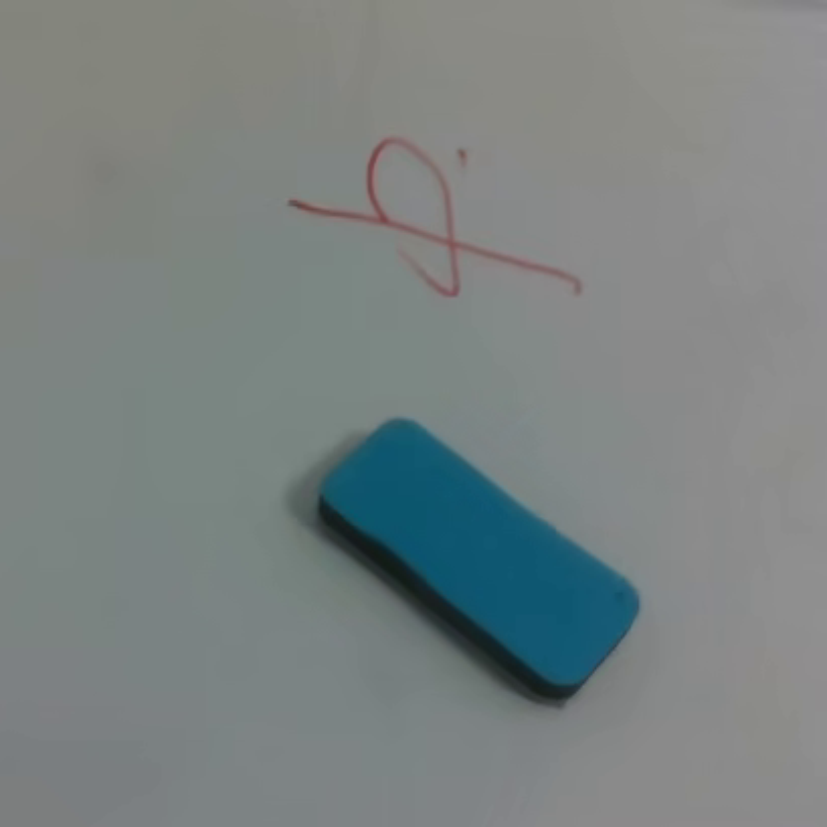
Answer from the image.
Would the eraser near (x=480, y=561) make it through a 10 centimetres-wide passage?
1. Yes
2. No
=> 1
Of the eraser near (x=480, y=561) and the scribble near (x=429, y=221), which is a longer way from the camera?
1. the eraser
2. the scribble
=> 2
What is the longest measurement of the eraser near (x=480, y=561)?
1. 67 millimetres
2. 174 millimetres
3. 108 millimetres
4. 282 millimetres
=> 3
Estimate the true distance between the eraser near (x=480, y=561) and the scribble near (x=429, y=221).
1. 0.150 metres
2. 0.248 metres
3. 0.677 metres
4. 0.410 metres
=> 1
